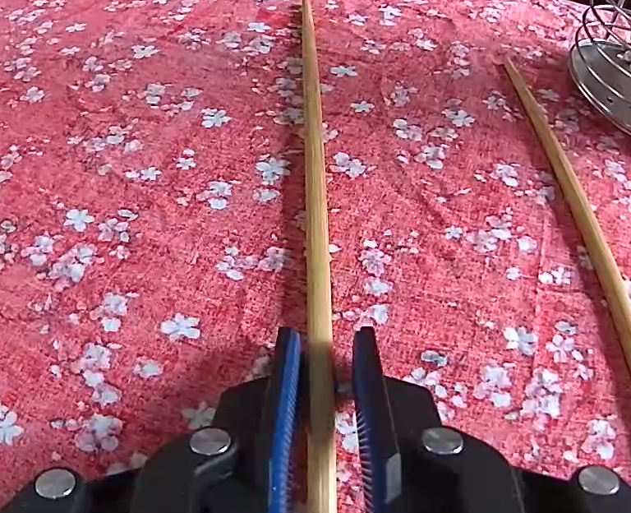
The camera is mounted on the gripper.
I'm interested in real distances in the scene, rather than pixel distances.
1. Distance between pixel (403,234) and pixel (141,213) please
A rough figure will do.
83 millimeters
2. Pixel (179,23) or pixel (194,176): which one is farther away from the camera?
pixel (179,23)
3. Between pixel (556,448) and pixel (552,173), which is nearer the lens?
pixel (556,448)
4. Give the depth of pixel (56,461) relative to the camera. A rough figure will do.
109 millimeters
5. Estimate the camera's range to pixel (141,213). A rough figure will do.
155 millimeters
6. Give the 3D distance separating pixel (194,176) and pixel (56,461). A rough figure will do.
101 millimeters
